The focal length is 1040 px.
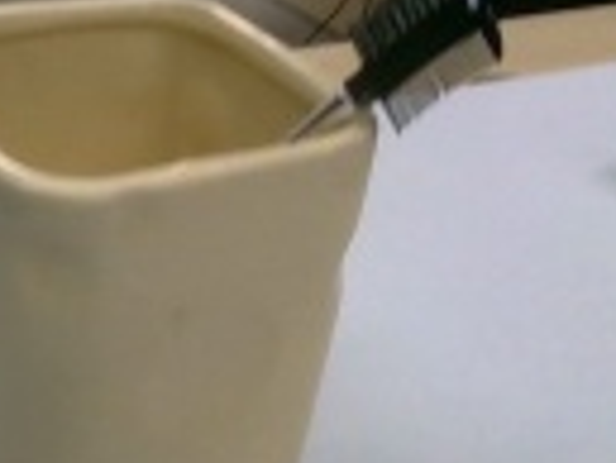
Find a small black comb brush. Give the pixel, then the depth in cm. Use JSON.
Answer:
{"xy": [413, 35], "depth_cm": 19.5}

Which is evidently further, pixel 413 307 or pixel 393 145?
pixel 393 145

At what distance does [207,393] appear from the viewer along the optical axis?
0.206 meters

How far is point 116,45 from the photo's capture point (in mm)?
243

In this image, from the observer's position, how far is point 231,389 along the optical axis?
0.688 feet

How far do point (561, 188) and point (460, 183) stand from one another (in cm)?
4.3

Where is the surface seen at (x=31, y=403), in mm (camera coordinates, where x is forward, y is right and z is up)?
(188, -52, -32)

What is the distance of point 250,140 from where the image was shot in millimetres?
243

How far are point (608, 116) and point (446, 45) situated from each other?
0.334 m

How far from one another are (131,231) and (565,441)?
176 mm

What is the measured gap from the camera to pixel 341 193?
0.201m

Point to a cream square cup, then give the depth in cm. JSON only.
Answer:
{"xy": [121, 307], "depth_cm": 18.0}

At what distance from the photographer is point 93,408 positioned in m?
0.189

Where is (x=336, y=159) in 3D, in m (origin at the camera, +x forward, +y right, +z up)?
(0.196, 0.005, 0.013)

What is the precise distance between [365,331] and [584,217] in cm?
13.1

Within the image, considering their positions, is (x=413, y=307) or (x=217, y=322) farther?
(x=413, y=307)

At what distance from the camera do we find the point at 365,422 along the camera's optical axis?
295 mm

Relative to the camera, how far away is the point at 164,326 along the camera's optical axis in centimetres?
18.8

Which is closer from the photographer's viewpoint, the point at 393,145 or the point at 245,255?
the point at 245,255
